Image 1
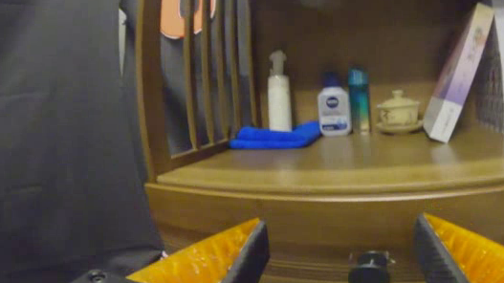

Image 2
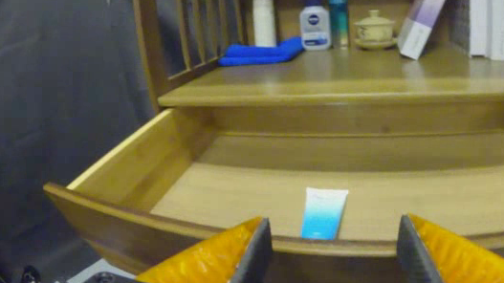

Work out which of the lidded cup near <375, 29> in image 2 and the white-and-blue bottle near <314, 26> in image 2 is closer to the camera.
The lidded cup
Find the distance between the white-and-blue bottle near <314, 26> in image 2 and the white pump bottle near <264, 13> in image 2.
11.5 centimeters
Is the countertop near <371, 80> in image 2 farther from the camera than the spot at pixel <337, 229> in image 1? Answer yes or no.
Yes
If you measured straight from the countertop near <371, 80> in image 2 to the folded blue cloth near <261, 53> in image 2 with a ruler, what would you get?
25.3 centimeters
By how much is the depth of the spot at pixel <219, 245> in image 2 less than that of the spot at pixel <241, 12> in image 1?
49.8 centimeters
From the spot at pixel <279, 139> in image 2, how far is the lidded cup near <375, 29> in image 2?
29.7 centimeters
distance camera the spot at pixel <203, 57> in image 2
54.0 centimeters
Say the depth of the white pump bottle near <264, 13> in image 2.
60.0 centimeters
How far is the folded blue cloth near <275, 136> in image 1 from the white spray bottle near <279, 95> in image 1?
12.6 centimeters
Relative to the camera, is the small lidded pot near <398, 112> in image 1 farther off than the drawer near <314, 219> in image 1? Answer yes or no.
Yes
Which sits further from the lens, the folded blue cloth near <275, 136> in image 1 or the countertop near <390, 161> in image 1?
The folded blue cloth
